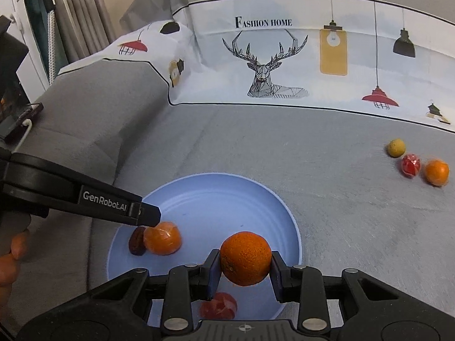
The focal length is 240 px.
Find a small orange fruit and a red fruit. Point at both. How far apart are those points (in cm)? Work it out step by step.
Small orange fruit: pixel (245, 253), depth ≈ 12.6 cm
Red fruit: pixel (222, 307), depth ≈ 17.6 cm
Difference across the image ≈ 6.0 cm
Depth difference = 17.6 - 12.6 = 5.0 cm
Straight-line distance = √(difference across the image² + depth difference²) = √(6.0² + 5.0²) = 7.8 cm
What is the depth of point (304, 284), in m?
0.083
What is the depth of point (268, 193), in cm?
24.6
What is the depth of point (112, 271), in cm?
20.7
